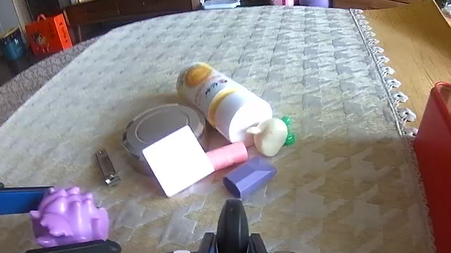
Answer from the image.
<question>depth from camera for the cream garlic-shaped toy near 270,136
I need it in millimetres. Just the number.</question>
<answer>237</answer>
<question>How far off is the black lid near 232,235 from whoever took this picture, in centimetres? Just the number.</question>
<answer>12.1</answer>
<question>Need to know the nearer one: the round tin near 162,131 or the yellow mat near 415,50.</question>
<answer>round tin</answer>
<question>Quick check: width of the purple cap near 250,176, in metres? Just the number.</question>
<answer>0.022</answer>
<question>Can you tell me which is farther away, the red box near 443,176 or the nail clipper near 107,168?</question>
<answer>nail clipper</answer>
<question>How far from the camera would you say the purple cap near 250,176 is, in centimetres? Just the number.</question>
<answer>22.1</answer>
